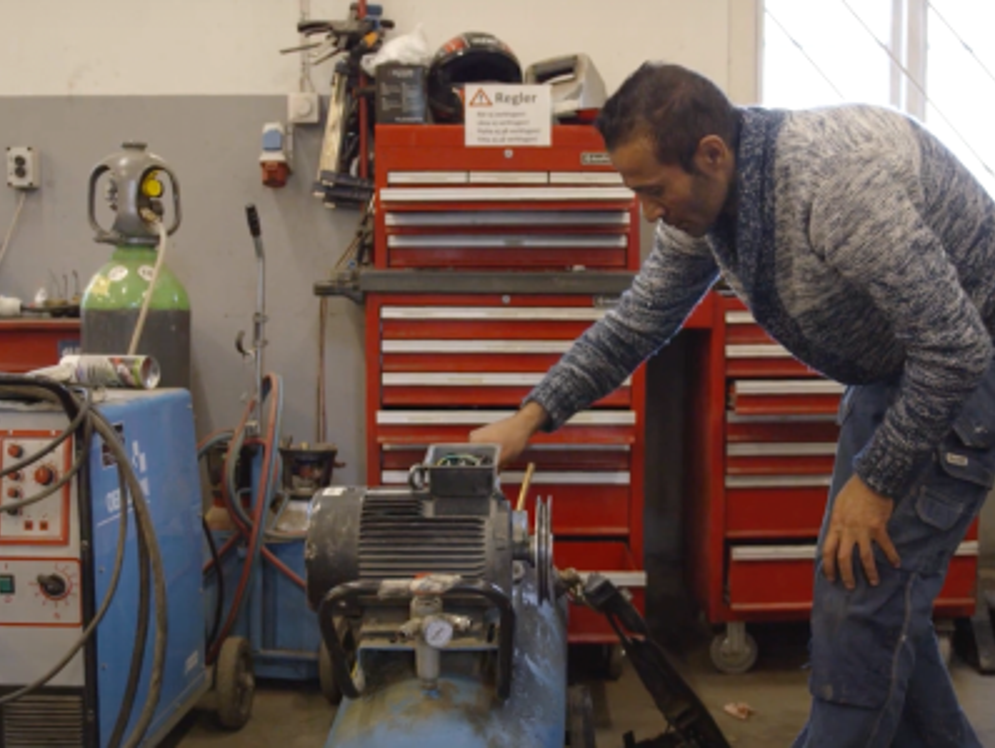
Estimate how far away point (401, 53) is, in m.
2.814
